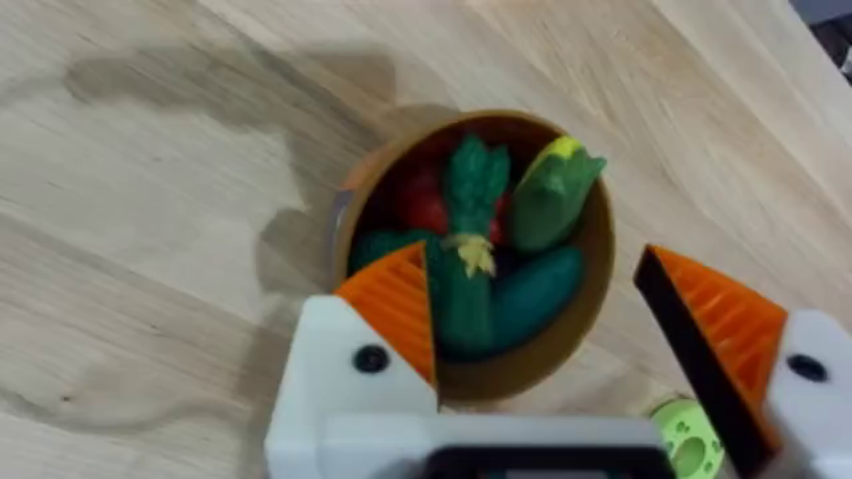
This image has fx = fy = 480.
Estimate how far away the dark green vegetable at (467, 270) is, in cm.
23.1
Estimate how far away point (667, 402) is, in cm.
41.9
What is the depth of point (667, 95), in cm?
36.3
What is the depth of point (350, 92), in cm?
28.0
